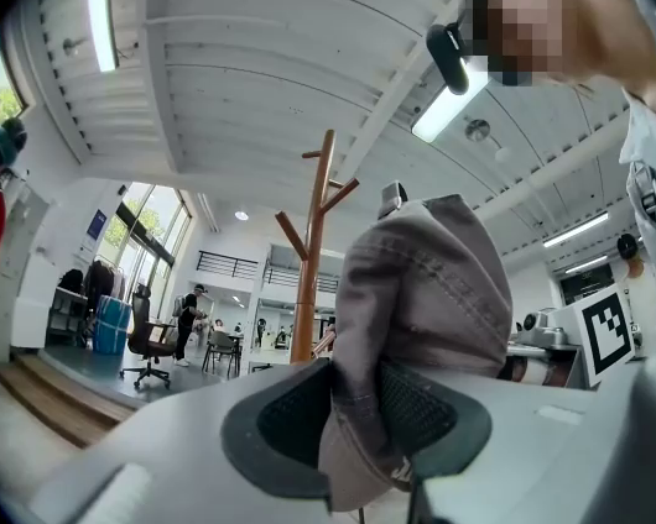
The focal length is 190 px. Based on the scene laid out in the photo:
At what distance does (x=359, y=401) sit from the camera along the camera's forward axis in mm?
89

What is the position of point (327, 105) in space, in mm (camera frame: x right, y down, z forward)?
(-40, -1311, 1312)

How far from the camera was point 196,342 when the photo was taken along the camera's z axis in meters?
4.450

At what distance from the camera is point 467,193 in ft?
6.288

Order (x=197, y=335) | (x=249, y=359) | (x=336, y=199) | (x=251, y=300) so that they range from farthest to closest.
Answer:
(x=197, y=335), (x=251, y=300), (x=249, y=359), (x=336, y=199)

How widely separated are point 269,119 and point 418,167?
1571mm

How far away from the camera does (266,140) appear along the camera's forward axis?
65.99 inches

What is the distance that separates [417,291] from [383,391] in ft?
0.202

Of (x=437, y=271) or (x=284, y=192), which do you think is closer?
(x=437, y=271)

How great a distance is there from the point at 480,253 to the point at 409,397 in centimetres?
9.8

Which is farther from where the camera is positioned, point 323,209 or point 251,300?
point 251,300

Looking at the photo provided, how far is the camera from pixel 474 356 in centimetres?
8.6

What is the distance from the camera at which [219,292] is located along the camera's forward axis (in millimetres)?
6176

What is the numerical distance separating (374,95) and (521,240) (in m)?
3.697

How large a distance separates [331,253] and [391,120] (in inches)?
50.99

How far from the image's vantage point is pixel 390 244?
99 millimetres

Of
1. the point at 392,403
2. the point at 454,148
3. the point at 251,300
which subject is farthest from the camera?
the point at 454,148

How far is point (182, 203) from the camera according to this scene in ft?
15.361

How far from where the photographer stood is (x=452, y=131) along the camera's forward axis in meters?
1.263

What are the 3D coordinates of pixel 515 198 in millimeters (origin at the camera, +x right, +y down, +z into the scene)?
(2255, -812, 1559)

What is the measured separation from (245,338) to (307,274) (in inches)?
41.88

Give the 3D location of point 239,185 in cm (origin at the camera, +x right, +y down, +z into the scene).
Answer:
(-108.7, -91.9, 212.4)

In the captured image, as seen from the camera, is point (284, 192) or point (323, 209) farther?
point (284, 192)
